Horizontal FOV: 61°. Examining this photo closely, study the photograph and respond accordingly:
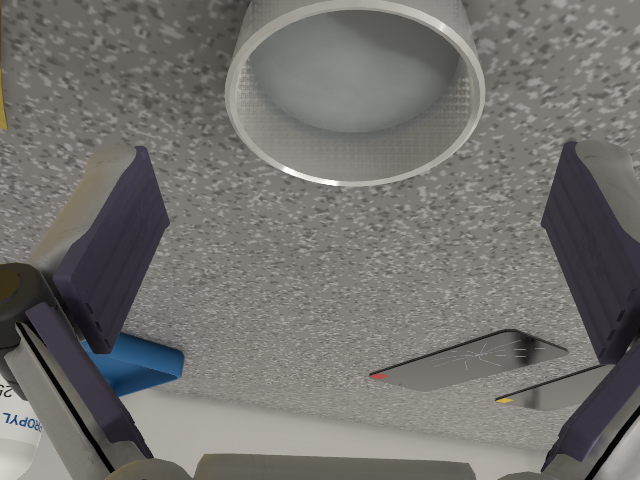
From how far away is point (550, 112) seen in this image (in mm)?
198

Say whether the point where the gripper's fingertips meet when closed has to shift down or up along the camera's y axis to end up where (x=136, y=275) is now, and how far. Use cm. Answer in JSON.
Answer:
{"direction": "down", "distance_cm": 2.2}

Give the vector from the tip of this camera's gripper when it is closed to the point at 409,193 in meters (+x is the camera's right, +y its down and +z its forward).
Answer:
(0.033, -0.007, 0.110)

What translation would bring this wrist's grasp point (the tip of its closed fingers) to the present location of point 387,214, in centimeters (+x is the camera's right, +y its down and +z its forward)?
(2.5, 0.2, 12.6)

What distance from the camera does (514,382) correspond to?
49.0cm

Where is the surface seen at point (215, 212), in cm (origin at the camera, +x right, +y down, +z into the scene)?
(-5.1, -1.3, 26.6)

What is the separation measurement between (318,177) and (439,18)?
72 mm

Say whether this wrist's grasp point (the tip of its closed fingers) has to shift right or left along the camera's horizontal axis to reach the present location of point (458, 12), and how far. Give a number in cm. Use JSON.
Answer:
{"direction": "right", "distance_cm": 3.0}

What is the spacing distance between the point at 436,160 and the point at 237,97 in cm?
6.7

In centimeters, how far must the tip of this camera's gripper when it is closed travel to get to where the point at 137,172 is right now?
5.0

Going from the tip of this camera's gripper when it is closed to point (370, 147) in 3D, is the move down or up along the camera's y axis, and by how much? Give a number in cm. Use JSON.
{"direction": "up", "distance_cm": 1.9}

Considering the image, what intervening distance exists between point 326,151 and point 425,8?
72 mm

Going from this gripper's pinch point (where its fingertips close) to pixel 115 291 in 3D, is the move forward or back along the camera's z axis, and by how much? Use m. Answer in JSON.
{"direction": "back", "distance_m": 0.020}

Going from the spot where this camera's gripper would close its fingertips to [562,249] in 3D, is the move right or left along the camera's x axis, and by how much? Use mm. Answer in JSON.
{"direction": "right", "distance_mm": 48}

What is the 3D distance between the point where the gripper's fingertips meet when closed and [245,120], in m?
0.054

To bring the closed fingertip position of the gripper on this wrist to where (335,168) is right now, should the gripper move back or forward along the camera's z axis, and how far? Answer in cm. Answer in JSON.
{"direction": "forward", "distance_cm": 5.9}

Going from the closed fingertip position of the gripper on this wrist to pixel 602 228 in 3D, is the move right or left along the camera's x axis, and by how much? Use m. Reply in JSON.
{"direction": "right", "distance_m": 0.046}

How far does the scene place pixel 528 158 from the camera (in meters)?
0.221

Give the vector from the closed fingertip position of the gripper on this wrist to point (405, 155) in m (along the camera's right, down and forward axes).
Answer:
(0.022, -0.015, 0.055)

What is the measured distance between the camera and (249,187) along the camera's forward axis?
0.809ft
